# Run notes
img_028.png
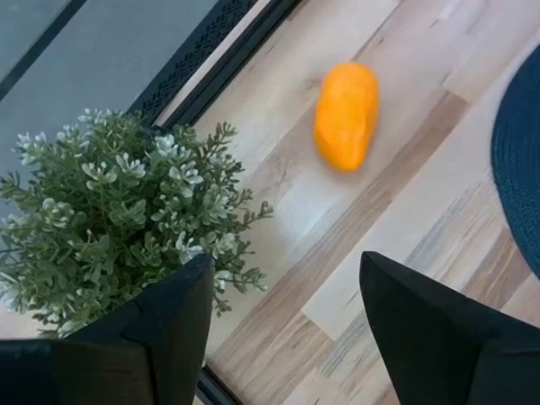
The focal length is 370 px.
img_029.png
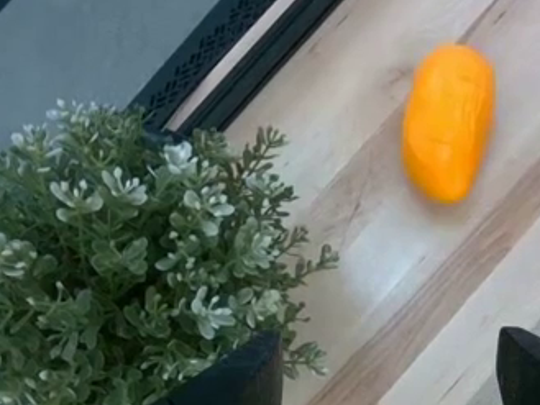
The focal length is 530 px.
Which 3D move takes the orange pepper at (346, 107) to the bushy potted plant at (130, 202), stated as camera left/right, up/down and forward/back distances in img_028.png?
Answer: left 0.159 meters, down 0.091 meters and back 0.135 meters
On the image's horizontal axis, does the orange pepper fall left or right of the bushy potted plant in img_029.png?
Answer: right
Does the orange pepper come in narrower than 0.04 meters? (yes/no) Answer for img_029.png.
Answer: no
